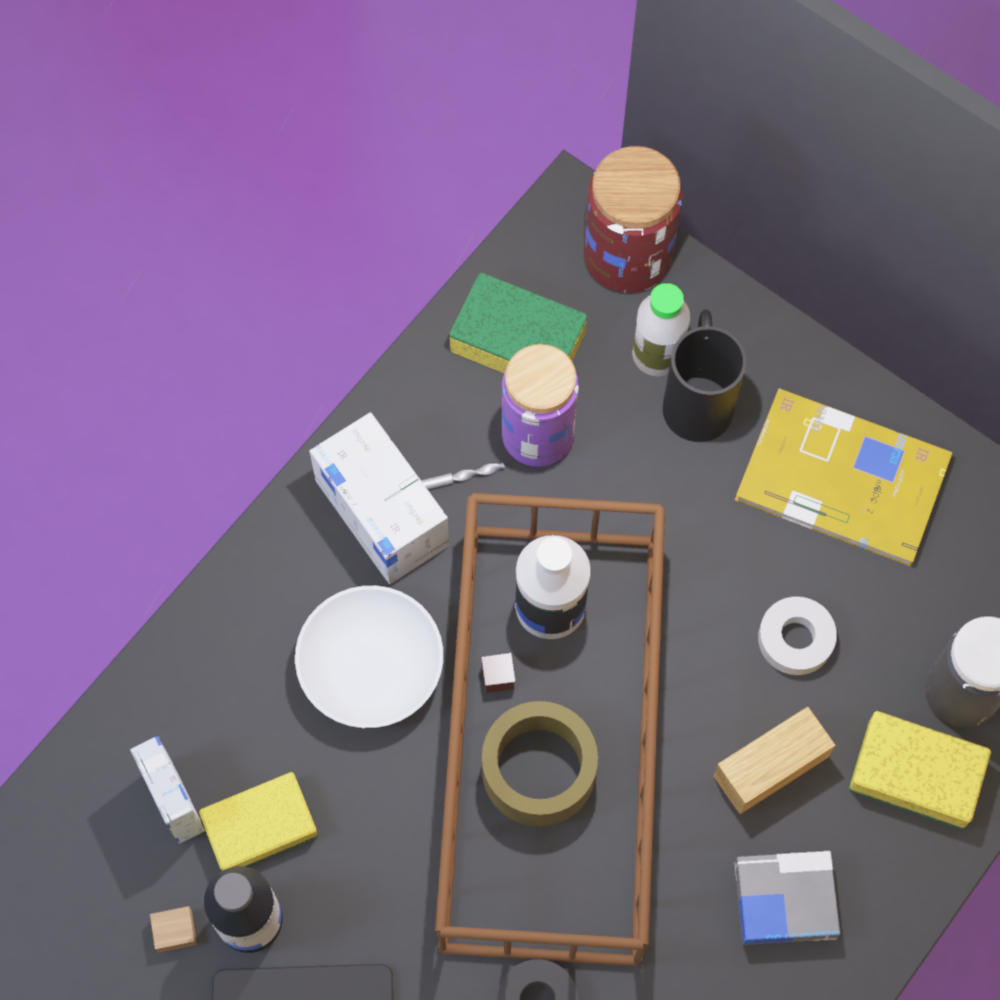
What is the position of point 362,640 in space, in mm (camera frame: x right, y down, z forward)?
(-128, 130, 1988)

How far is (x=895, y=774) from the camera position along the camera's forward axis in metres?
1.913

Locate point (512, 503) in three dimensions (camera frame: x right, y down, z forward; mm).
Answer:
(11, 3, 1940)

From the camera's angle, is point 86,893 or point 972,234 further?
point 972,234

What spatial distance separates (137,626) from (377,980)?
873 millimetres

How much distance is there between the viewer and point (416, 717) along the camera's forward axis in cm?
196.5

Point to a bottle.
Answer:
(243, 909)

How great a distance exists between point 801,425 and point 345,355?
2.845ft

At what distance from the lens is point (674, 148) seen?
2.309 metres

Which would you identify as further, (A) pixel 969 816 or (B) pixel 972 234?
(B) pixel 972 234

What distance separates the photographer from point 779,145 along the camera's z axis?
2161mm

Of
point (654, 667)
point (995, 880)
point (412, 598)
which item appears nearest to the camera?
point (654, 667)

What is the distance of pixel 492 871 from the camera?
6.280 ft

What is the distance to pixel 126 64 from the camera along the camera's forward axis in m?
2.921

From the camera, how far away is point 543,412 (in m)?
1.936

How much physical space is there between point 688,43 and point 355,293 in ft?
2.601

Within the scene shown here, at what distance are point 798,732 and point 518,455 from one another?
14.73 inches

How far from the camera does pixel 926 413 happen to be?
2076mm
